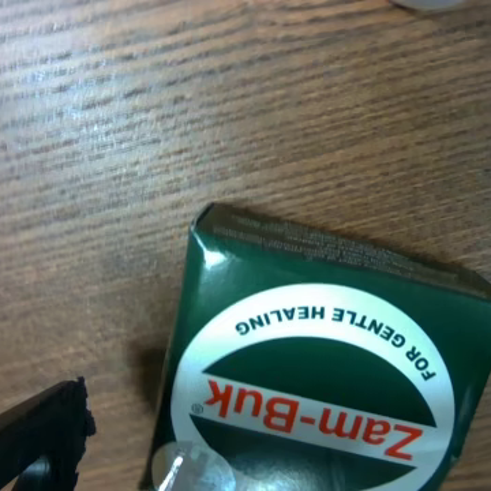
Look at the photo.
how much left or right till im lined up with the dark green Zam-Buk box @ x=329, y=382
0.6 centimeters to the right to line up with the dark green Zam-Buk box @ x=329, y=382.
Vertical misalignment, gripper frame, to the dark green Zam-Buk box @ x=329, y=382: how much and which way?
A correction of 1.2 centimeters up.
